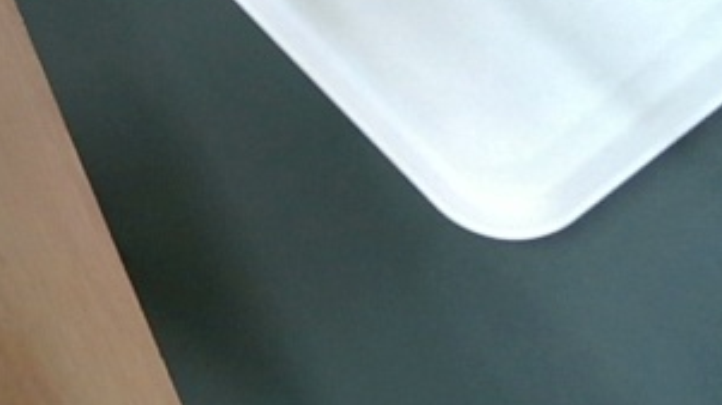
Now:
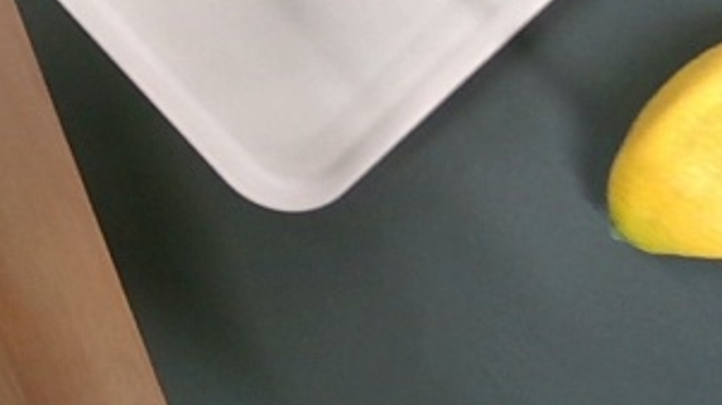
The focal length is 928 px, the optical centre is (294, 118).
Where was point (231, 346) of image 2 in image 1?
[430, 376]
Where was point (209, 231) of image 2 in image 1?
[409, 256]
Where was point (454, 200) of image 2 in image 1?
[699, 228]
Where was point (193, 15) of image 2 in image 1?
[399, 27]
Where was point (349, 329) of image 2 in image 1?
[566, 362]
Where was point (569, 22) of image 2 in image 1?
out of view
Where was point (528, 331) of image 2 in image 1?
out of view
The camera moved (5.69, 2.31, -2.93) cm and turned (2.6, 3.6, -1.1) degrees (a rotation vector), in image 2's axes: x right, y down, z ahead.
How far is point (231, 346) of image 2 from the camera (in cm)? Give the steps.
Same point in image 1: (430, 376)
Lens distortion: small
With the camera's turn undone = (430, 376) rotated by (-2.6, -3.6, 1.1) degrees = (367, 422)
Shift in x = 367 - 231 = 136 px
Pixels from centre = 367 - 294 = 73 px
Depth = (focal length * move right - pixels from centre * move ahead) / shift = (928 * 5.69 - 73 * (-2.93)) / 136 = (5280.32 - (-213.89)) / 136 = 5494.21 / 136 = 40.4 cm
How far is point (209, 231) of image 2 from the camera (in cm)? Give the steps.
Same point in image 1: (409, 256)
Lens distortion: small
With the camera's turn undone = (409, 256) rotated by (-2.6, -3.6, 1.1) degrees = (348, 300)
Shift in x = 348 - 209 = 139 px
Pixels from centre = 348 - 294 = 54 px
Depth = (focal length * move right - pixels from centre * move ahead) / shift = (928 * 5.69 - 54 * (-2.93)) / 139 = (5280.32 - (-158.22)) / 139 = 5438.54 / 139 = 39.1 cm
